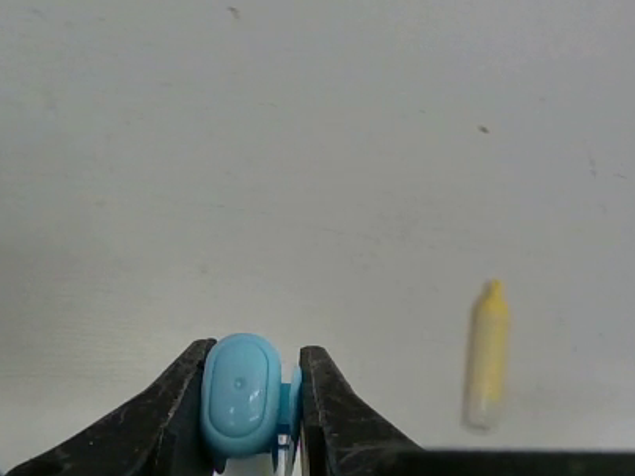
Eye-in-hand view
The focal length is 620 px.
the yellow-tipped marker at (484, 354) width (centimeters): 2.6
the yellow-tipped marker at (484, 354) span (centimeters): 10.5
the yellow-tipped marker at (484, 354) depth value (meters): 0.418
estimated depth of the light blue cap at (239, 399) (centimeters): 11.9
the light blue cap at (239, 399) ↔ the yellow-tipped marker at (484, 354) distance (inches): 13.1
